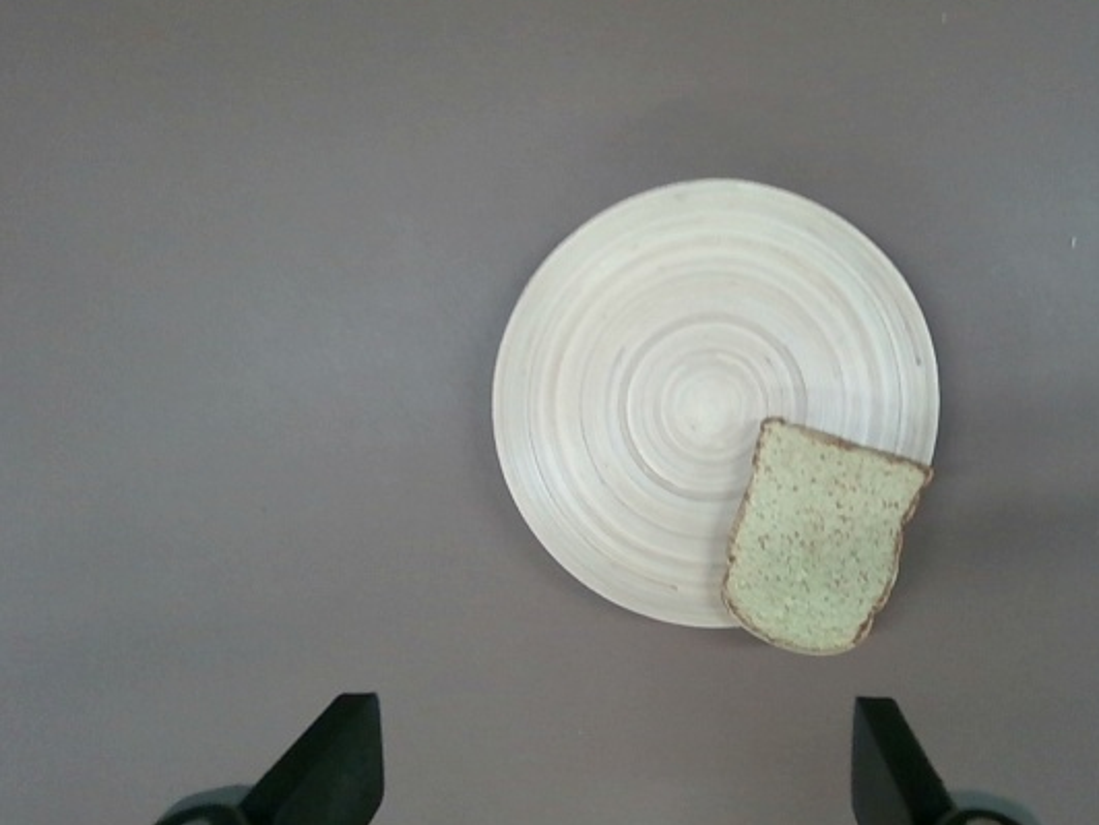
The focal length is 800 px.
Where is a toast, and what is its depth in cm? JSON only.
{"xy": [827, 536], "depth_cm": 53.4}
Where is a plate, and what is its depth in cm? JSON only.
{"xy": [682, 381], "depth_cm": 57.2}
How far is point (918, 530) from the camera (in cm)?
58.4
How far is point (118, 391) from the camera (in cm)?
60.0
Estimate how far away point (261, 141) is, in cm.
57.9
